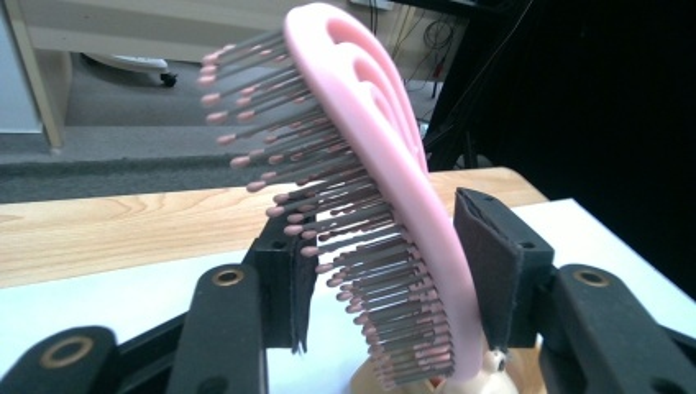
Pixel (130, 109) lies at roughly 1422 mm from the camera.
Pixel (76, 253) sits 248 mm from the camera.
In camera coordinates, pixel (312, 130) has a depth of 77 mm.
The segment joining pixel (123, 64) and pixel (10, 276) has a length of 1552 mm.
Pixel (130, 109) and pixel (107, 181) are 447 mm apart.
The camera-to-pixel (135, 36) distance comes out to 1061 mm.
